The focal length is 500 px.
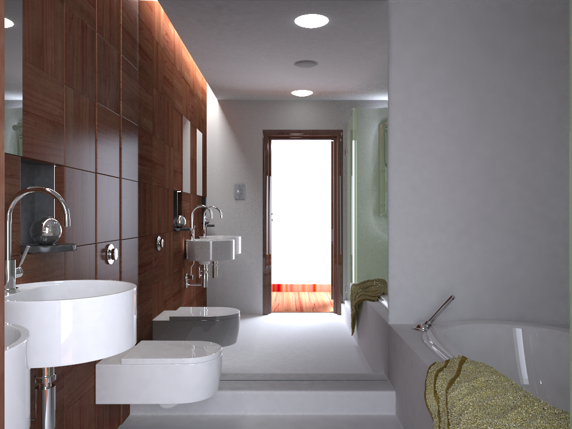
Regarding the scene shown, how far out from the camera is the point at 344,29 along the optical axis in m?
2.85

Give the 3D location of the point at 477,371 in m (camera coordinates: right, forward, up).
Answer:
(0.70, 1.81, -0.57)

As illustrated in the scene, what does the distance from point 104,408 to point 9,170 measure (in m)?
1.31

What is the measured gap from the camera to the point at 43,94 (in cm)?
176

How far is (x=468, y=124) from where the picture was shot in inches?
113

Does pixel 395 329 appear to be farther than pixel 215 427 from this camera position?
Yes

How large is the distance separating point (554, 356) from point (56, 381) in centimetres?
235

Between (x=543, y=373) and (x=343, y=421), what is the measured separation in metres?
1.07

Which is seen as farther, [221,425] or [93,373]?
[221,425]

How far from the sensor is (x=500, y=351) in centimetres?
269

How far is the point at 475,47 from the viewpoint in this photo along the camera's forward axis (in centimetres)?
287

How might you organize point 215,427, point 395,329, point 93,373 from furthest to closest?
1. point 395,329
2. point 215,427
3. point 93,373

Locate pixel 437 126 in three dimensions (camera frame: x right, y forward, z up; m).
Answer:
(0.88, 2.87, 0.51)

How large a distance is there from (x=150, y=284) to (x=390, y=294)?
138cm

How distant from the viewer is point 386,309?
285 centimetres

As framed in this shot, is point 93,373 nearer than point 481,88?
Yes

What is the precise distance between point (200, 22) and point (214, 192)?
98 cm

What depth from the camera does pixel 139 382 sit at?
7.28ft

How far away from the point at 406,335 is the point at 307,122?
1.30 meters

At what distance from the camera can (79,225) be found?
2051mm

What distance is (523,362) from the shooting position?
2638 millimetres

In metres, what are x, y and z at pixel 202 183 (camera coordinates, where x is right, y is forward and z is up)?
(-0.48, 2.85, 0.18)

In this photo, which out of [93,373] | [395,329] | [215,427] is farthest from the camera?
[395,329]
